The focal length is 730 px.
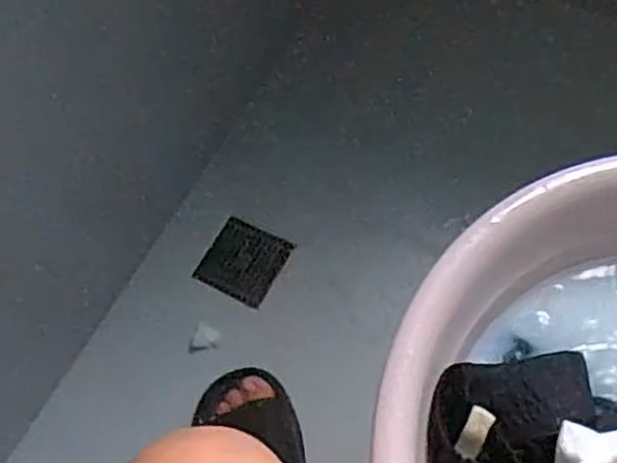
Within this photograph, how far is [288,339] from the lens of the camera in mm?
896

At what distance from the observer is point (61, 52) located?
0.852 metres

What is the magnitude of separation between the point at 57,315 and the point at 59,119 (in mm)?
226

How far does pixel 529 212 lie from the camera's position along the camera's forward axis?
18.49 inches

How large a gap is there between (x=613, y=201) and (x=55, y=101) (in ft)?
2.076

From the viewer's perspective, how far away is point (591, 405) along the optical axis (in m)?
0.457

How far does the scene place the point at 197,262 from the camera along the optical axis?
0.924 metres

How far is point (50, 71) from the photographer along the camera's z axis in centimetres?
84.4

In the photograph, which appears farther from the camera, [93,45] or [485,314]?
[93,45]

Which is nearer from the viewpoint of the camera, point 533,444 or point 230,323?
point 533,444

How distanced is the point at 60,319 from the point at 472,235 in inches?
21.88

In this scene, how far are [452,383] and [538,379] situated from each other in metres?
0.057

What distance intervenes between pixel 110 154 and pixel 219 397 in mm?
321

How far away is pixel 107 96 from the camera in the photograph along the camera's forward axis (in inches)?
35.11

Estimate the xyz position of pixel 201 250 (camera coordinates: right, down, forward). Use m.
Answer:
(-0.136, 0.024, 0.932)

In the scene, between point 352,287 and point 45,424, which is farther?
point 352,287

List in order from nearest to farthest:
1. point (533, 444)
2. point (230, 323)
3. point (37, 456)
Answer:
point (533, 444) < point (37, 456) < point (230, 323)

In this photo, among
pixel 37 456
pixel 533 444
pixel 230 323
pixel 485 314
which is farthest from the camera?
pixel 230 323

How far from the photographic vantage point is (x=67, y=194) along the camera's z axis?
86.4 centimetres

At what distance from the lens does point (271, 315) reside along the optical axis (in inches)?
35.54

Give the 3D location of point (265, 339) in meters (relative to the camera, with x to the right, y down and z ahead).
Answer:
(-0.052, 0.131, 0.891)

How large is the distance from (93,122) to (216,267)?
0.749 ft

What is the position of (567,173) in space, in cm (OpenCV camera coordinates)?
(16.9, -3.8, 46.9)
